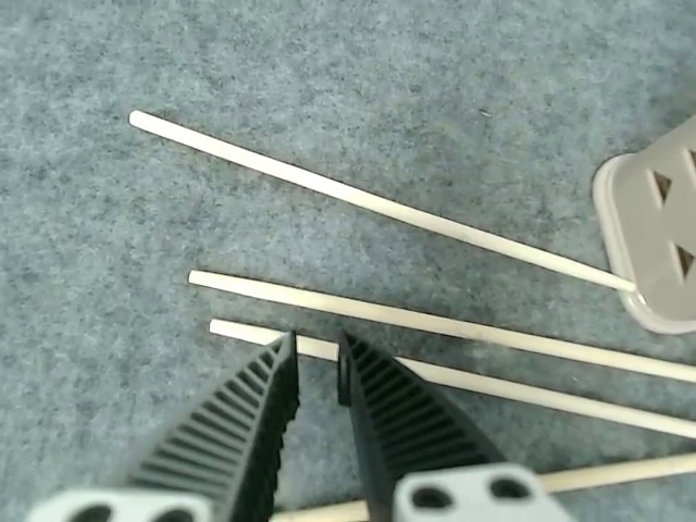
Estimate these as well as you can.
> what is distance of pixel (238,97) to the camera
No need to be exact.
174 mm.
> How far do you reckon pixel (389,448) is from pixel (238,97)? No need to be exact.
135 mm.
> Pixel (345,356) — depth? No need to be exact.
122 mm.
> Depth of pixel (137,501) from the viewer? No need to be exact.
70 mm.
> Depth check: which is nearer the camera, pixel (389,448) or pixel (53,464)?
Pixel (389,448).
> Looking at this photo, is pixel (94,415) or pixel (173,436) farther from where the picture was taken?
Pixel (94,415).
